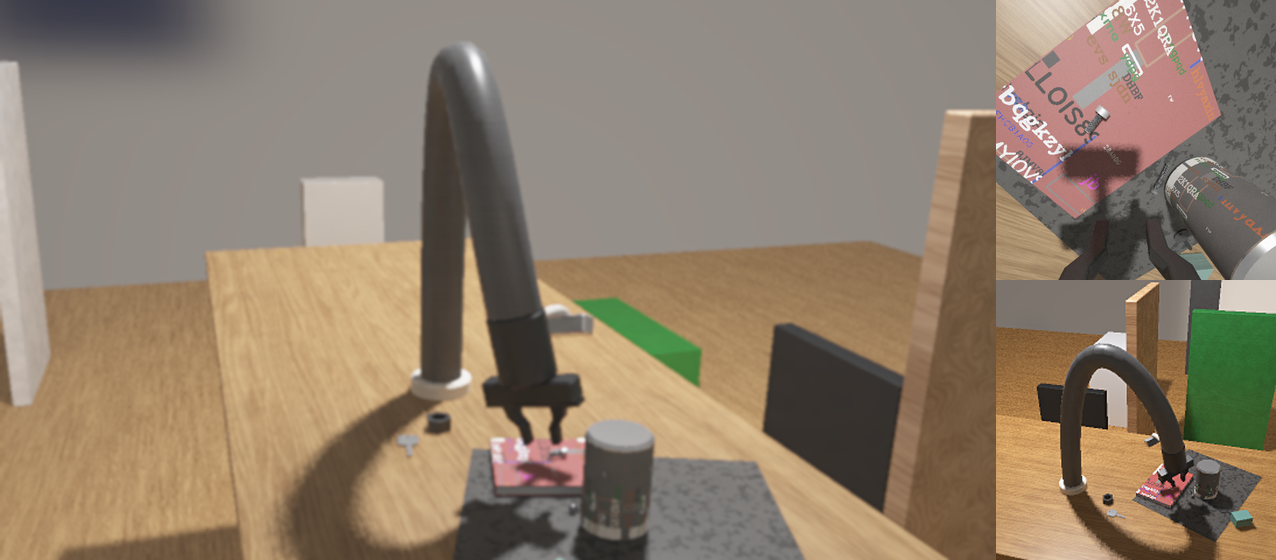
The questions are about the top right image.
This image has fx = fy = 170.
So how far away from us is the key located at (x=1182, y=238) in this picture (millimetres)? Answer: 241 millimetres
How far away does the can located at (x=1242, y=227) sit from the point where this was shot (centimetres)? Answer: 11.5 centimetres
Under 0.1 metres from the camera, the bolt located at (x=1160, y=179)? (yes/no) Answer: no
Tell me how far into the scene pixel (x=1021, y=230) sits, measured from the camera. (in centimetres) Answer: 16.8 centimetres
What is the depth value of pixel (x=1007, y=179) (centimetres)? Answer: 14.8 centimetres
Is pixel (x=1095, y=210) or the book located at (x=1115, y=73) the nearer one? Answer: the book located at (x=1115, y=73)
